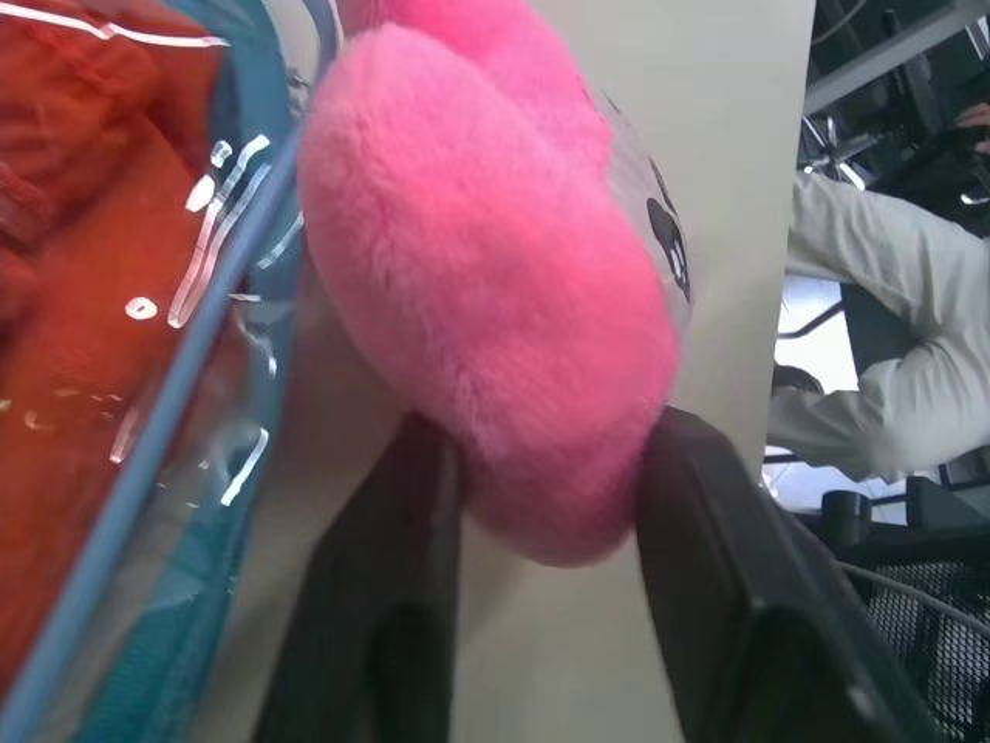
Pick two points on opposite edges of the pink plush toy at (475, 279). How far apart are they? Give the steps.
True size ≈ 3.9 cm
Edge pixels: (343, 324), (632, 226)
Apparent size = √((632 - 343)² + (324 - 226)²) = 305 px
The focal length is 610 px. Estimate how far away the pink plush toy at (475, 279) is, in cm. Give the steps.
Distance = focal length · true size / apparent size = 610 · 3.9 / 305 = 7.8 cm
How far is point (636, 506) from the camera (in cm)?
8.5
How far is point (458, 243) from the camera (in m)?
0.070
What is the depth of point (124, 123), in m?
0.097
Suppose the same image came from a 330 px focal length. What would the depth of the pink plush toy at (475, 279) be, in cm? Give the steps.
Distance = focal length · true size / apparent size = 330 · 3.9 / 305 = 4.2 cm
